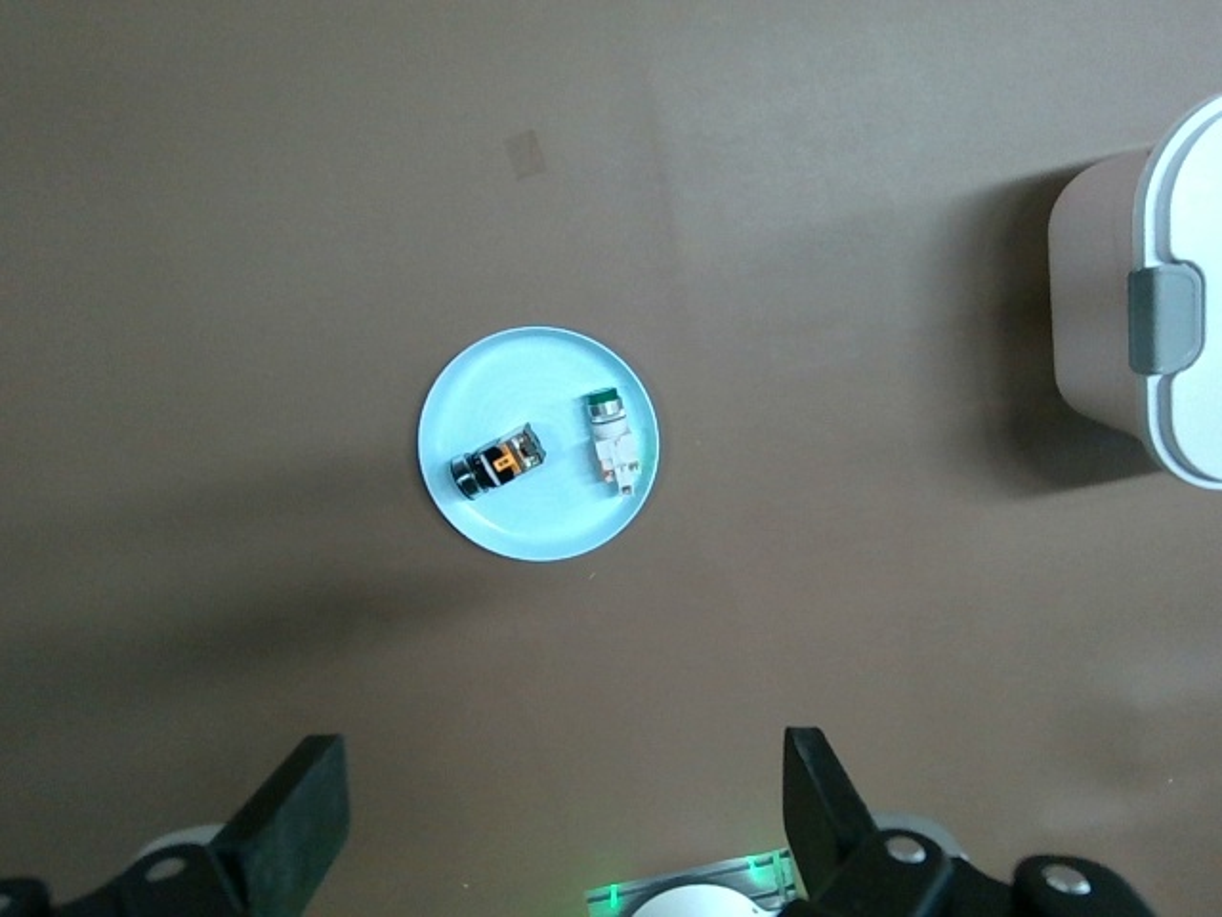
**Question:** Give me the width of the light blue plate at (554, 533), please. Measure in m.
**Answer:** 0.19 m

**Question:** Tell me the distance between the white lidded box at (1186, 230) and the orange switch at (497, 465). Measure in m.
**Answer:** 0.46 m

